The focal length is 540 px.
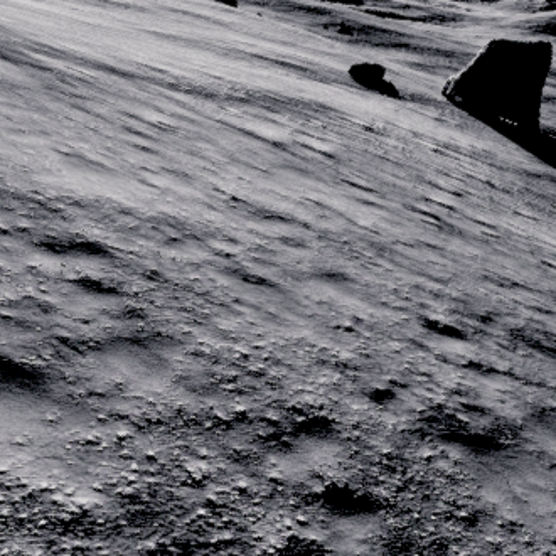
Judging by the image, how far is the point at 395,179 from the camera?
17.2 metres

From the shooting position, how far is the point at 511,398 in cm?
790

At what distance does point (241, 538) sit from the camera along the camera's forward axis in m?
4.56

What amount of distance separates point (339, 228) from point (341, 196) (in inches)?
91.3

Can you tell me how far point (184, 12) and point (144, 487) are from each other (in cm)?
5878

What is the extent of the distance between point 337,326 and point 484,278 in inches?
214

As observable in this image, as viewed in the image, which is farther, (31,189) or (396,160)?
(396,160)

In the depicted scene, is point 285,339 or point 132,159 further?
point 132,159

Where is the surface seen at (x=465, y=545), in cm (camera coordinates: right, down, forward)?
(198, 281, 519)

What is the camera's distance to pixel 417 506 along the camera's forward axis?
17.9ft

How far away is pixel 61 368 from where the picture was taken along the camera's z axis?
5.74 metres

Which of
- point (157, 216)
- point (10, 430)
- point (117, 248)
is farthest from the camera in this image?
point (157, 216)

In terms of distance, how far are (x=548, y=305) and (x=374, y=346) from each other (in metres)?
6.09

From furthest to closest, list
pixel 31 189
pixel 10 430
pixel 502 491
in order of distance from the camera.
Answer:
1. pixel 31 189
2. pixel 502 491
3. pixel 10 430

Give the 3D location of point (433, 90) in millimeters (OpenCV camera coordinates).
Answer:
(15188, -17674, 53706)

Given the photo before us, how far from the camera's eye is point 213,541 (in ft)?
14.6

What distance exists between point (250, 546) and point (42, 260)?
471cm

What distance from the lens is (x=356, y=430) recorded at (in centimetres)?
624

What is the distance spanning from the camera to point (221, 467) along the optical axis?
522 centimetres

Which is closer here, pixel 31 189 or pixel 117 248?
pixel 117 248

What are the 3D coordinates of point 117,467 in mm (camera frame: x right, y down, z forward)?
(-1446, 1733, 4833)

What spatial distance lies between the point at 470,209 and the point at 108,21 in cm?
2955

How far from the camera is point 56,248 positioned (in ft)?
25.2
